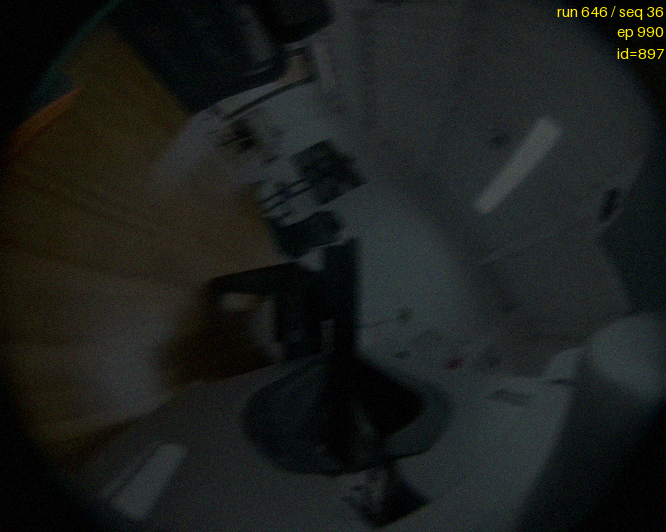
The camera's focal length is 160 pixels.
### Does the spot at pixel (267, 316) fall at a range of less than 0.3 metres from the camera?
yep

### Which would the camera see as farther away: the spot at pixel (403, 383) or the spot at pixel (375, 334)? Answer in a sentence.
In this photo, of the spot at pixel (403, 383) and the spot at pixel (375, 334), the more distant one is the spot at pixel (375, 334).

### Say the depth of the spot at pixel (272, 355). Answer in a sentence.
The image puts the spot at pixel (272, 355) at a depth of 0.156 metres.

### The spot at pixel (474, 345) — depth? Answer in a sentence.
From where the picture was taken, the spot at pixel (474, 345) is about 1.503 metres away.

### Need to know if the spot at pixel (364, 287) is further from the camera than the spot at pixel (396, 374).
yep

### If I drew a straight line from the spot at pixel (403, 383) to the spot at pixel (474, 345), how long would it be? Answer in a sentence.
Going straight from the spot at pixel (403, 383) to the spot at pixel (474, 345) covers 2.447 metres.

